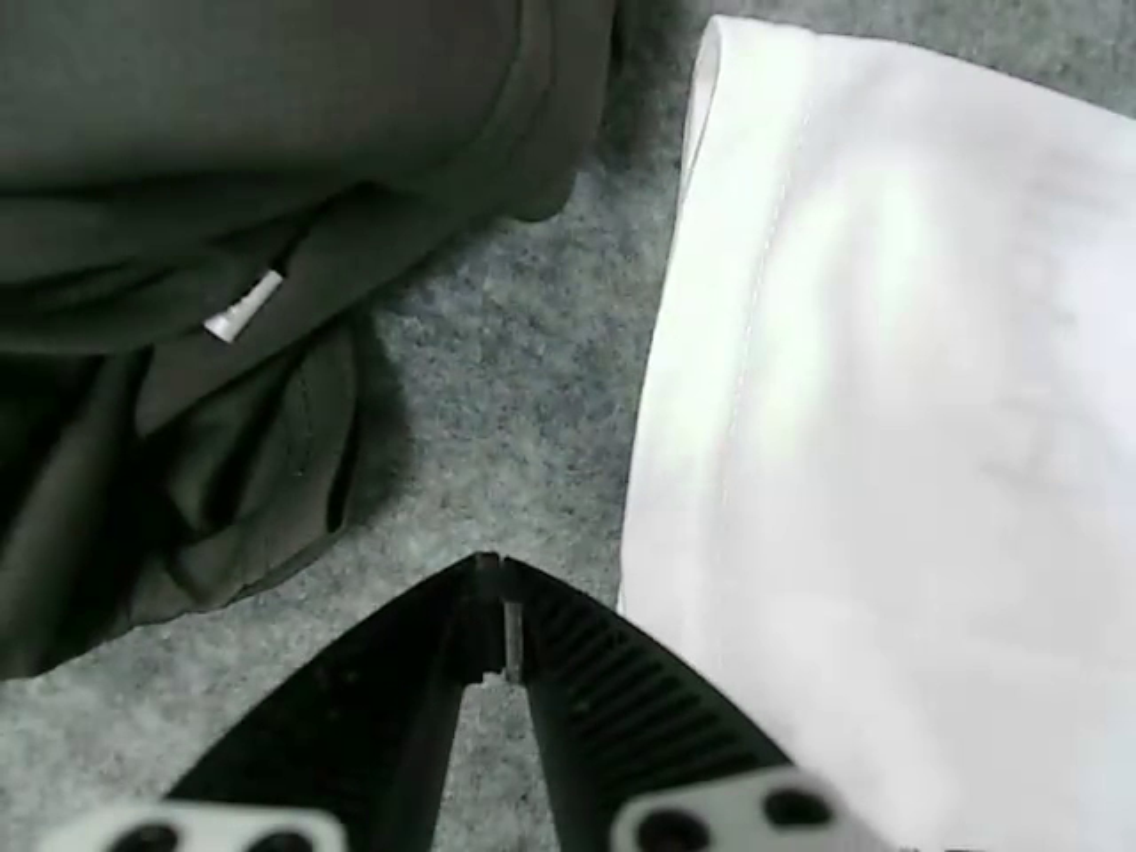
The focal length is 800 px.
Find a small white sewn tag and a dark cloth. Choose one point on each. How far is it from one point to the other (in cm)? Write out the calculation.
Small white sewn tag: at (226, 323), depth ≈ 12.8 cm
Dark cloth: at (196, 146), depth ≈ 7.5 cm
Gap across the image ≈ 2.1 cm
Depth gap = 12.8 - 7.5 = 5.3 cm
Straight-line distance = √(gap across the image² + depth gap²) = √(2.1² + 5.3²) = 5.7 cm
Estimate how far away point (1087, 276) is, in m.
0.16
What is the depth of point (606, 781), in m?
0.08
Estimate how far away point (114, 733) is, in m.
0.16
